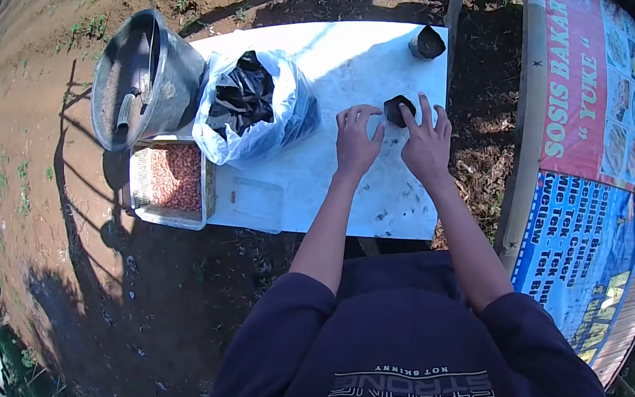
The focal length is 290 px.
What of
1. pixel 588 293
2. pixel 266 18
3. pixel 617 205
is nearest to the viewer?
pixel 617 205

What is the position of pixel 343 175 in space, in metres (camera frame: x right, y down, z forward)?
(0.043, -0.039, 0.471)

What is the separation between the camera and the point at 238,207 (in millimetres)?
696

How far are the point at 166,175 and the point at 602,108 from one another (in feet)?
3.767

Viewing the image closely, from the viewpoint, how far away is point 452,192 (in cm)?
41.7

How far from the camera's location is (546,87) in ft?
1.396

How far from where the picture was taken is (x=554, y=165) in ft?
1.501

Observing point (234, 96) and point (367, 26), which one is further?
point (367, 26)

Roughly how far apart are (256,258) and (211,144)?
107.7 cm

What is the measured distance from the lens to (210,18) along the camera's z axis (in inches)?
47.10

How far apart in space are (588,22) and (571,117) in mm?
296

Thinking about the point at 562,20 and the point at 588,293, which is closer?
the point at 562,20

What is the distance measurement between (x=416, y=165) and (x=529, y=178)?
0.900 feet

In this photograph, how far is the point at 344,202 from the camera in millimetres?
453

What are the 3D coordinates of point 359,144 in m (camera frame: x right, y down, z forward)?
(0.070, -0.092, 0.477)

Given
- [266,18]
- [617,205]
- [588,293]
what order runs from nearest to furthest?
1. [617,205]
2. [588,293]
3. [266,18]

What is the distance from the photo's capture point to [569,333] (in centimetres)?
50.8

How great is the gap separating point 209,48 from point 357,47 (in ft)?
1.464

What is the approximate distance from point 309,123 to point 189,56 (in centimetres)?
33.0

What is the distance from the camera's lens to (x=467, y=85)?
1081mm

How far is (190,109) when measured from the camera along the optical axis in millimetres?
615

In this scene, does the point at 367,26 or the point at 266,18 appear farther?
the point at 266,18

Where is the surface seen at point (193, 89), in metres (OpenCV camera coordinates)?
(-0.301, -0.246, 0.586)
